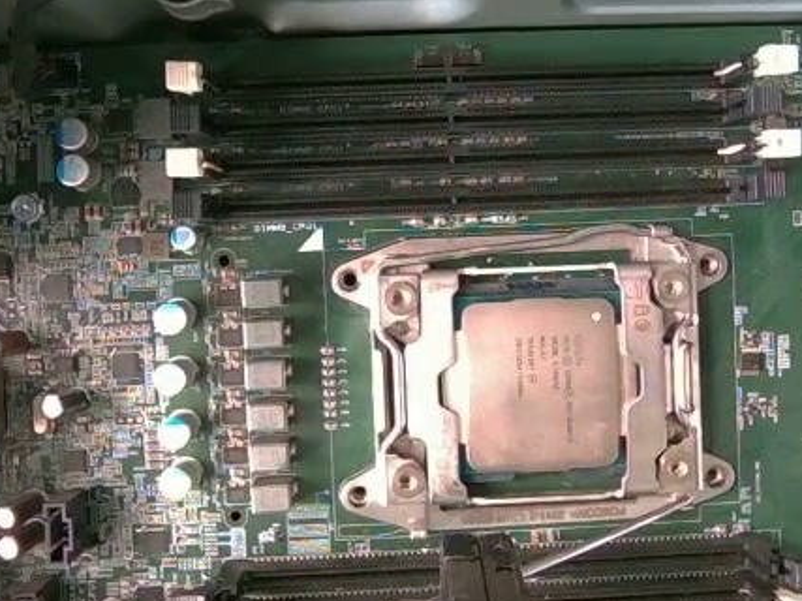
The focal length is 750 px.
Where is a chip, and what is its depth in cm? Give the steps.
Position in the image: (534, 374)
Endpoints: (446, 385), (620, 385)
Apparent size = 620 - 446 = 174 px
True size ≈ 4.4 cm
Depth = focal length · true size / apparent size = 750 · 4.4 / 174 = 19.0 cm
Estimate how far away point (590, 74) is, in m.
0.191
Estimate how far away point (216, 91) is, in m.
0.186
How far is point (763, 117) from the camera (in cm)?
18.7
